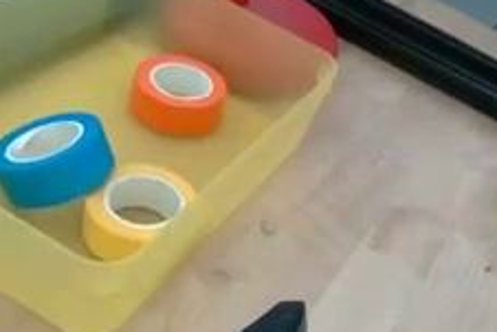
Query: Which side of the blue tape roll at pixel x=53, y=159, right or left, should a spoon go if it must sit between the blue tape roll at pixel x=53, y=159 and the orange roll at pixel x=181, y=91 in the picture?
Result: Right.
Query: From the camera's view, the blue tape roll at pixel x=53, y=159 is on which side of the orange roll at pixel x=181, y=91: left or right?
Result: Left.
Query: When the yellow roll at pixel x=146, y=194 is dragged toward the photo's centre, which side of it leads, left or right?
Result: Right.
Query: Is there more horizontal room between the yellow roll at pixel x=146, y=194 and the right edge of the photo than between it and the left edge?
Result: Yes.
